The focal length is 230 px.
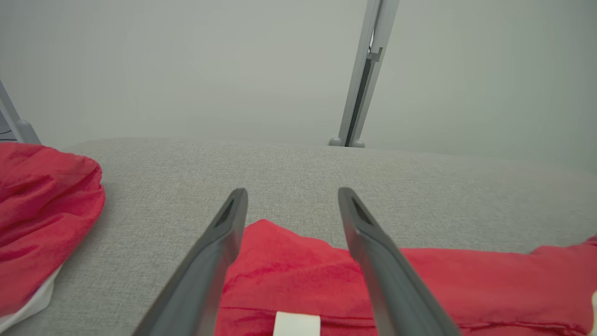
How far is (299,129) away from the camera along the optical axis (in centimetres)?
70.7

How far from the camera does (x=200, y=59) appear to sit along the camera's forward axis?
0.577 meters

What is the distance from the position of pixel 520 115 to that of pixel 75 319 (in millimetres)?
1053

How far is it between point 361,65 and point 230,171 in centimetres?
50.5

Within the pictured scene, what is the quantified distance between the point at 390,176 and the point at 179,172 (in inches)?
11.03

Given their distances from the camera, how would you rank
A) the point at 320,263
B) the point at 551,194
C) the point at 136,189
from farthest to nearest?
1. the point at 551,194
2. the point at 136,189
3. the point at 320,263

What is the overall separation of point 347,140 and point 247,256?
0.652 metres

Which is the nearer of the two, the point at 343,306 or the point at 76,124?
the point at 343,306

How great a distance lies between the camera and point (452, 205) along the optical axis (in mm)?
273

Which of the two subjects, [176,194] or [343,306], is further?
[176,194]

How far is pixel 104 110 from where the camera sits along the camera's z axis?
2.076 ft

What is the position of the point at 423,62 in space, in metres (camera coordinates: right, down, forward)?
(0.332, -0.313, 0.601)

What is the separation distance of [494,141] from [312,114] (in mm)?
622

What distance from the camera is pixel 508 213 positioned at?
27.2 centimetres

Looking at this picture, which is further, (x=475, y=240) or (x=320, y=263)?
(x=475, y=240)

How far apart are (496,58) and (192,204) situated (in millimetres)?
821

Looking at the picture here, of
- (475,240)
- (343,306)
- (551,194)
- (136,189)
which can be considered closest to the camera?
(343,306)

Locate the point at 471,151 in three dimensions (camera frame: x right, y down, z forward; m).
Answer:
(0.587, -0.094, 0.765)

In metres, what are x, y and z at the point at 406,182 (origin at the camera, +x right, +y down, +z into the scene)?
(0.144, 0.004, 0.308)

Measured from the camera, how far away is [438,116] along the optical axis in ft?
2.266

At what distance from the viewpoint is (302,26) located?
0.550 m

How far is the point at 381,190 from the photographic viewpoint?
0.939 feet

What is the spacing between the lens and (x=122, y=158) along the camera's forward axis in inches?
12.14
